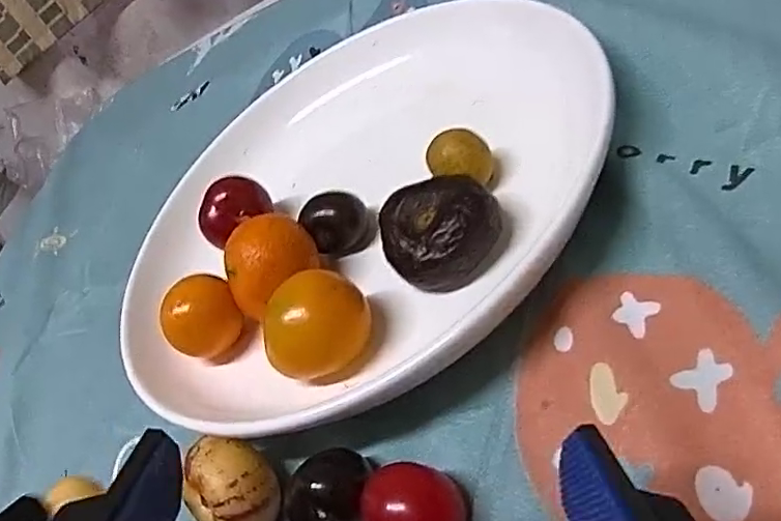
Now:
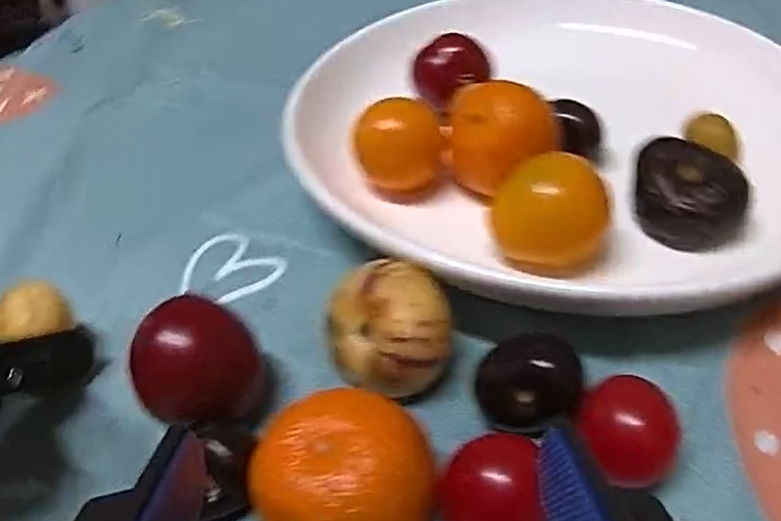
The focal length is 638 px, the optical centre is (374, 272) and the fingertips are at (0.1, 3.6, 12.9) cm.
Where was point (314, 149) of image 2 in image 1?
[144, 351]
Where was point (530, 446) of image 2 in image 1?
out of view
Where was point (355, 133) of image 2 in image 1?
[163, 325]
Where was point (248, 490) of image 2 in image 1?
out of view
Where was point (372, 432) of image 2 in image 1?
out of view
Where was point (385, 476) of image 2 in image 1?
out of view
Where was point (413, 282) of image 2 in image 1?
[216, 453]
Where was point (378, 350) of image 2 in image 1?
[215, 515]
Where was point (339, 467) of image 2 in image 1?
out of view
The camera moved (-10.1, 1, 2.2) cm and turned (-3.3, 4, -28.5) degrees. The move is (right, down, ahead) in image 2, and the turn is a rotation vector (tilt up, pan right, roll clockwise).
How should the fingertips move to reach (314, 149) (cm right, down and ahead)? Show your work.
Match in image 1: (144, 351)
Lens distortion: small
With the camera's turn undone = (144, 351) rotated by (3.3, -4, 28.5) degrees = (93, 184)
Disparity in x = 93 - 314 = -221 px
Pixels from centre = 93 - 374 = -281 px
Depth = (focal length * move right - pixels from centre * move ahead) / disparity = (638 * (-10.1) - (-281) * 2.2) / (-221) = (-6443.8 - (-618.2)) / (-221) = -5825.6 / (-221) = 26.4 cm
Right of the camera = (x - centre x) * depth / focal length = (314 - 374) * 26.4 / 638 = -2.5 cm
Down from the camera = (y - centre y) * depth / focal length = (149 - 272) * 26.4 / 638 = -5.1 cm
From the fingertips = (right, down, depth) - fingertips = (-2.5, -5.1, 26.4) - (0.1, 3.6, 12.9) = (-2.6, -8.7, 13.5) cm
Between the fingers? no
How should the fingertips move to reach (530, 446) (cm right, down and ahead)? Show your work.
Match in image 1: out of view, so can't triangulate
Estimated depth ≈ 14.6 cm
Right of the camera ≈ 3.8 cm
Down from the camera ≈ 4.2 cm
From the fingertips = (right, down, depth) - fingertips = (3.8, 4.2, 14.6) - (0.1, 3.6, 12.9) = (3.7, 0.6, 1.7) cm
Between the fingers? maybe
